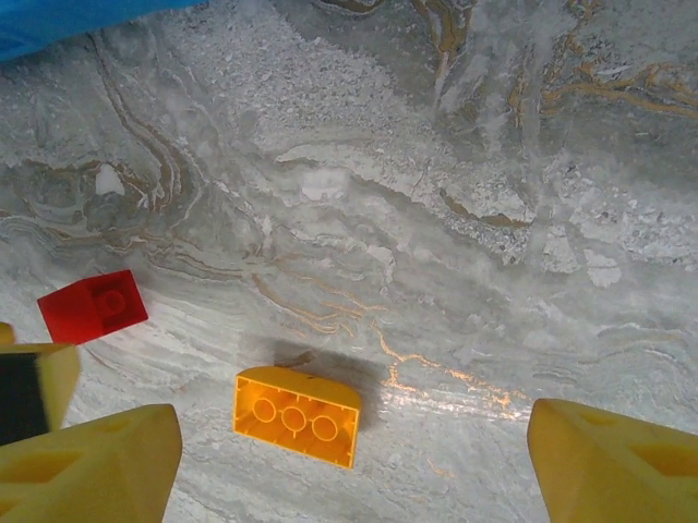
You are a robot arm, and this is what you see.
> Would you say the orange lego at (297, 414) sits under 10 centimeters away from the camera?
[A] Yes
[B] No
B
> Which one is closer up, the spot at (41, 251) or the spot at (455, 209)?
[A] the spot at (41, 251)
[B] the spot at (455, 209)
B
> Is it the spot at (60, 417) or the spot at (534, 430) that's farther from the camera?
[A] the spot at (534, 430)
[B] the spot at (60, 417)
B
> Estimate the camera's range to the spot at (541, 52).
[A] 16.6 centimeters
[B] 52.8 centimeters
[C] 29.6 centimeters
A
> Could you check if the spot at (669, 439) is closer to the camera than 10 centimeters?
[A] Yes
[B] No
A
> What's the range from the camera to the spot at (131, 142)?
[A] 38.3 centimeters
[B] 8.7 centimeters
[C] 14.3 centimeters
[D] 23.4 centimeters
D
